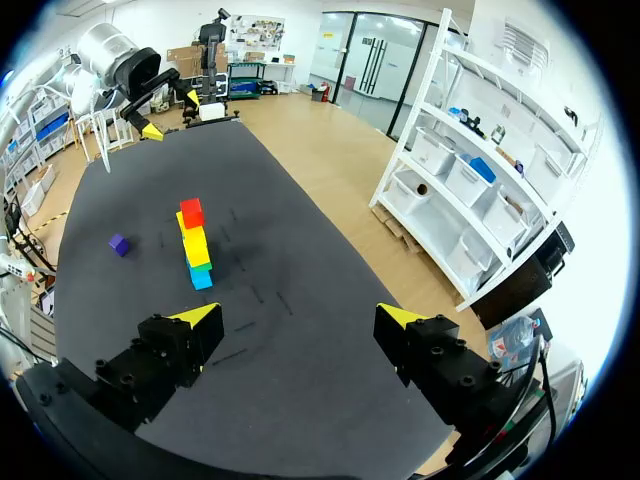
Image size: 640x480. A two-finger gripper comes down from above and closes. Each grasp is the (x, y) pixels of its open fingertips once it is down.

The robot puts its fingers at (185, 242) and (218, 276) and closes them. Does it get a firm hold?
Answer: No

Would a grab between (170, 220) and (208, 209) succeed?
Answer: Yes

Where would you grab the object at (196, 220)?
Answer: [[173, 237], [216, 225]]

